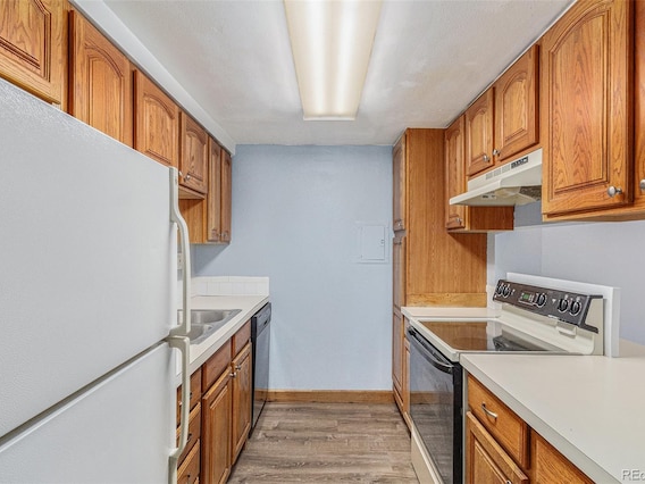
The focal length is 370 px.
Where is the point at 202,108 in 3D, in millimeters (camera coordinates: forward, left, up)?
(2327, 751, 838)

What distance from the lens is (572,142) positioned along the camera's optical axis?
131 cm

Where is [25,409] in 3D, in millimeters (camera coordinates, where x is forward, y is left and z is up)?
(457, 362, -204)

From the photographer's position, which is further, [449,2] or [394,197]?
[394,197]

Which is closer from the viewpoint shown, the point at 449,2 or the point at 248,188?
the point at 449,2

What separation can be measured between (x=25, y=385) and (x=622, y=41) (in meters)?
1.61

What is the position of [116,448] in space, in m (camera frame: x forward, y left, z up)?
(0.65, 0.36, -0.36)

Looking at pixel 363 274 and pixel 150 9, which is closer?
pixel 150 9

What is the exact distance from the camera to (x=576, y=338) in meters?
1.43

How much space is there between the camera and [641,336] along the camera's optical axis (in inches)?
57.1

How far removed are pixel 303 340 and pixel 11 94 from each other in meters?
2.91

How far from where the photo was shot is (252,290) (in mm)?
3153

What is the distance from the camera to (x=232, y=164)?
3173mm

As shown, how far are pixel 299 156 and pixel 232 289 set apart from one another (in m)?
1.28

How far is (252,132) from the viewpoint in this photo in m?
2.83

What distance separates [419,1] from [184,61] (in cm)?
107

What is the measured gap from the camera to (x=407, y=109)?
7.50 ft

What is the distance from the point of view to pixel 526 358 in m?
1.35

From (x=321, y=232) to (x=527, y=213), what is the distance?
1.58 m

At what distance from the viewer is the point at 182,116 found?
2.07 meters

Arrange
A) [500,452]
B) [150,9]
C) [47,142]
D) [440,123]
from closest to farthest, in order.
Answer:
[47,142], [500,452], [150,9], [440,123]

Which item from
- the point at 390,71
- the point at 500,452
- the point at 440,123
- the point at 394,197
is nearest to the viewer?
the point at 500,452

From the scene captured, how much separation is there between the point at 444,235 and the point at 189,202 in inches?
72.5
